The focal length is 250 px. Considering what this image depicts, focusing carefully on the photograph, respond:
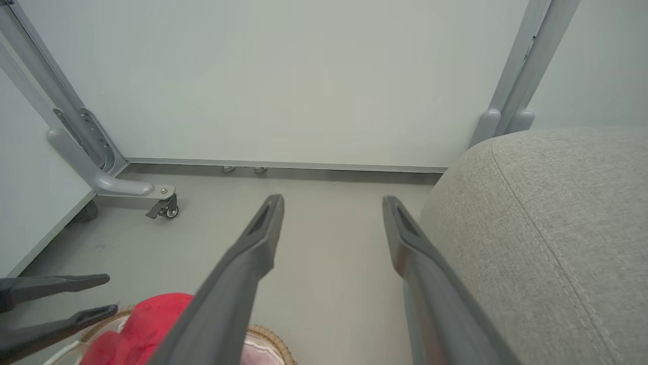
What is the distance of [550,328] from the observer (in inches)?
5.86

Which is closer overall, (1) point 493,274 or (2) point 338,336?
(1) point 493,274

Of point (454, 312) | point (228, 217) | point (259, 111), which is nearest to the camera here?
point (454, 312)

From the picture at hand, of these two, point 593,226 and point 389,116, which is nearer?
point 593,226

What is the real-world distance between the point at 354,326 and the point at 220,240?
35.0cm

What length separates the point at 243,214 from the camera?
24.88 inches

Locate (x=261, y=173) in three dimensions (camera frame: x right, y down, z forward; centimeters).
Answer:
(-18.8, -2.6, 75.3)

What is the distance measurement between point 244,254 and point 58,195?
2.352 ft

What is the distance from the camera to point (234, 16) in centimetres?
43.8

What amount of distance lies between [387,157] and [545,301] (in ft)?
1.551

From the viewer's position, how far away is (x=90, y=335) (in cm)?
30.2

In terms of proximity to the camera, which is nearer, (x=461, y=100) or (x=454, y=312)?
(x=454, y=312)

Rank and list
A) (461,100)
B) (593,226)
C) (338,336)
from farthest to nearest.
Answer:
(461,100), (338,336), (593,226)

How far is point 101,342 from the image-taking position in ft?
0.897

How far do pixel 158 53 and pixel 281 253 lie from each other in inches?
19.26

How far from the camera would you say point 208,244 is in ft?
1.878

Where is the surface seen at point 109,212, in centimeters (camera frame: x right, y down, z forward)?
(-59.0, 8.4, 66.4)

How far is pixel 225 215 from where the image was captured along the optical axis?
25.03 inches

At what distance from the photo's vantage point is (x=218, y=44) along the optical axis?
47.4cm

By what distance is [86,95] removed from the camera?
57.7 centimetres

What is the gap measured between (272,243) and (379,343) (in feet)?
1.375

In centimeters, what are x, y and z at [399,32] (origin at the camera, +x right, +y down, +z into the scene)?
(13.2, -26.1, 42.9)

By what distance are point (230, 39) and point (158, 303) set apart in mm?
455
